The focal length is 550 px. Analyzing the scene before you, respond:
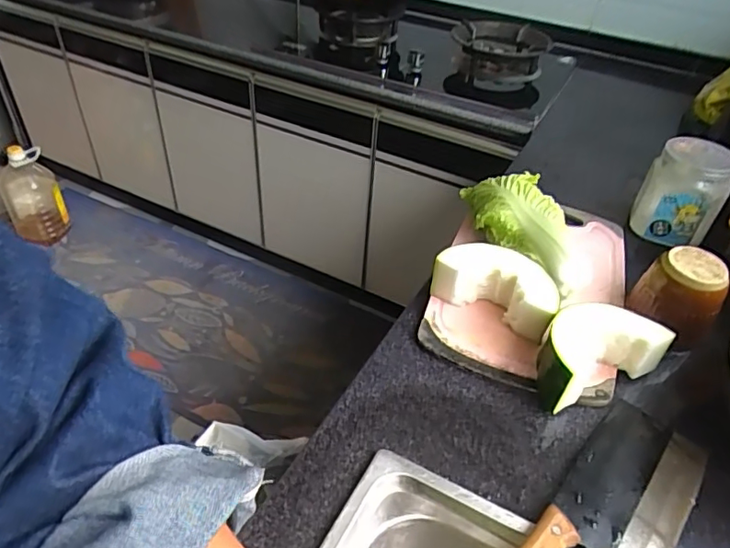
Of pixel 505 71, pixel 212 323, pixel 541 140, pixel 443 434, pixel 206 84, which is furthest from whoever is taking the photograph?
pixel 212 323

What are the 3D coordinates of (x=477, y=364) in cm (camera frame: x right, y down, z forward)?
(13.1, 10.6, 63.7)

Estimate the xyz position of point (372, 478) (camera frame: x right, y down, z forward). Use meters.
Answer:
(0.007, 0.195, 0.520)

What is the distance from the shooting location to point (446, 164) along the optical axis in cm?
127.9

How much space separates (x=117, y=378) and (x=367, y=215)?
4.295ft

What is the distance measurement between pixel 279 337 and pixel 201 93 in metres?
0.75

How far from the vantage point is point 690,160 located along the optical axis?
30.93 inches

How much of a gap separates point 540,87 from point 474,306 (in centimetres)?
88.6

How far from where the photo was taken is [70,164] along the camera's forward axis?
2.10 meters

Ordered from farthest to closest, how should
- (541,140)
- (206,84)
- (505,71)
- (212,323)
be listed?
(212,323) > (206,84) > (505,71) > (541,140)

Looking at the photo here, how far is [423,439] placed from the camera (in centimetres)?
56.2

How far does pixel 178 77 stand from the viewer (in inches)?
60.21

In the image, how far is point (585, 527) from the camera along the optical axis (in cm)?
48.3

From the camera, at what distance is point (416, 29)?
1.68 meters

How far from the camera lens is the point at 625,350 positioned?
61.4cm

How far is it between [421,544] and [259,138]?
1.26 meters

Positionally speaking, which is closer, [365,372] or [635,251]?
[365,372]

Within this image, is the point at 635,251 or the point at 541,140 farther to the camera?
the point at 541,140

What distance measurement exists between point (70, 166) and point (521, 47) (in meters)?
1.71

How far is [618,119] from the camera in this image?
1.09m

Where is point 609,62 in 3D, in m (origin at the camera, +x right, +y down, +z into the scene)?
(0.600, -0.521, 1.341)

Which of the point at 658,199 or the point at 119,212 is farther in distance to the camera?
the point at 119,212

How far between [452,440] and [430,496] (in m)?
0.07
